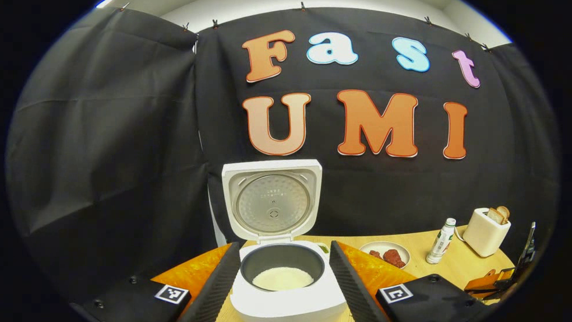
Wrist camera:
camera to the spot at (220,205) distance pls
Somewhere near 38.8 inches.

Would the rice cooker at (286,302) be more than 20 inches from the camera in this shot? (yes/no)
no

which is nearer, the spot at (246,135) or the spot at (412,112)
The spot at (412,112), it seems.

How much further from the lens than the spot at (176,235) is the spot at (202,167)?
Something like 9.7 inches.

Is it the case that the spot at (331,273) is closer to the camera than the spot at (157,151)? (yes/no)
yes

